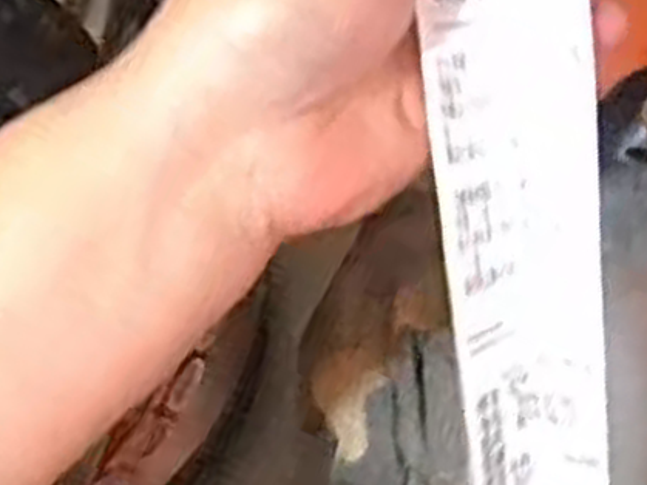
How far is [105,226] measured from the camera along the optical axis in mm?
277

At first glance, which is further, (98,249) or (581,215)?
(581,215)

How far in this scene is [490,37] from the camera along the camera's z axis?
0.323 meters

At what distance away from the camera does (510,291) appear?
338mm

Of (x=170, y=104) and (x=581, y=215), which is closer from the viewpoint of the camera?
(x=170, y=104)

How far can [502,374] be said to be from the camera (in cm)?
33.8

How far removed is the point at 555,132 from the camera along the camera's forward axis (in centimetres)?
32.1

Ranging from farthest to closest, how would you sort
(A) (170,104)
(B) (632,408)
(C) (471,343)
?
1. (B) (632,408)
2. (C) (471,343)
3. (A) (170,104)

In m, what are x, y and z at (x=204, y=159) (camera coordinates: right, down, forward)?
(-0.026, -0.018, 0.276)

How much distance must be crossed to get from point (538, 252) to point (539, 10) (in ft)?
0.220

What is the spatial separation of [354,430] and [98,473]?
123 millimetres

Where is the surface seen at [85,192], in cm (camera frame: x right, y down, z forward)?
(-5.2, -1.1, 27.7)

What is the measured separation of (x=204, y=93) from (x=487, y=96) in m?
0.089

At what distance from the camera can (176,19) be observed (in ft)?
0.927

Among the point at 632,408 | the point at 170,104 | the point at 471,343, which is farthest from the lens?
the point at 632,408

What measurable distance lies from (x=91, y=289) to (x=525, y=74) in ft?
0.410

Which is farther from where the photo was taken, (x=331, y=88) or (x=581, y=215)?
(x=581, y=215)

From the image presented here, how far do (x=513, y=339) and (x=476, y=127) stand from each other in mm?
62

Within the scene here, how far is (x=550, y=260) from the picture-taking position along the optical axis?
13.18 inches

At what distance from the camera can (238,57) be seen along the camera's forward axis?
27.4 cm

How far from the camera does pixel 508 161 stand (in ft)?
1.079

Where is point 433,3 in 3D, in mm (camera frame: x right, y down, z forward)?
(28, -60, 309)

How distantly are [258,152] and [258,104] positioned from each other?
1.1 centimetres
